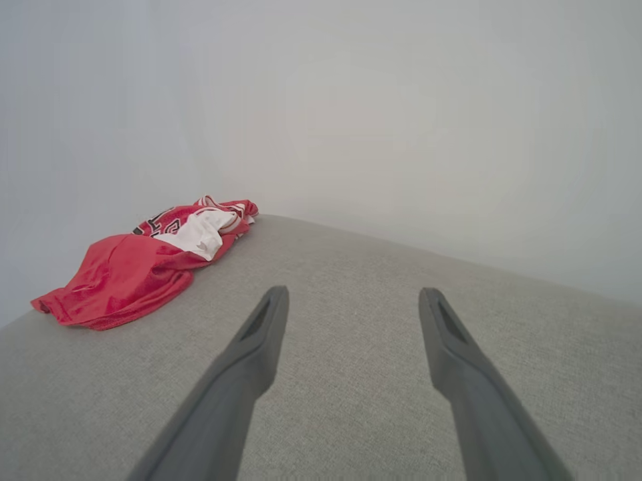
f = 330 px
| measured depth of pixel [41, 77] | 74 centimetres. |
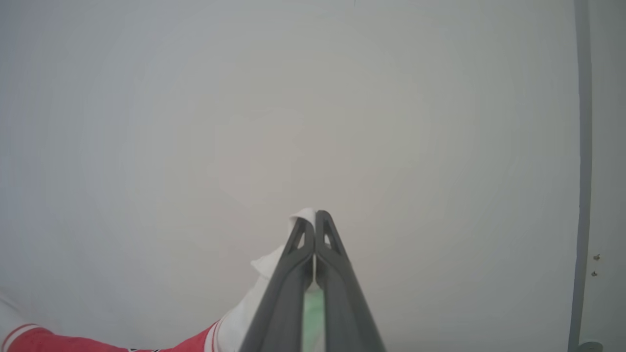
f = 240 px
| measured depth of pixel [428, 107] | 38 centimetres. |
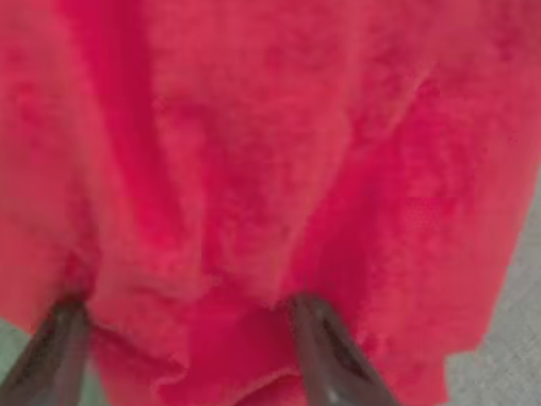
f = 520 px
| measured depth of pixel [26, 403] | 7 centimetres. |
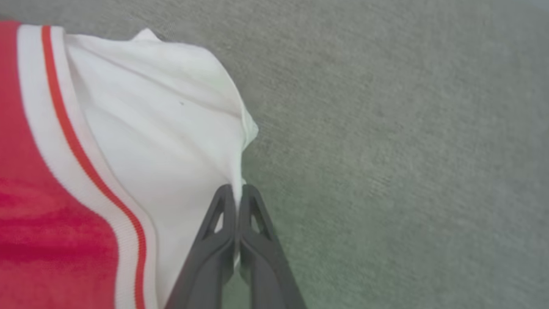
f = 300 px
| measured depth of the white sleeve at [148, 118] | 12 centimetres. |
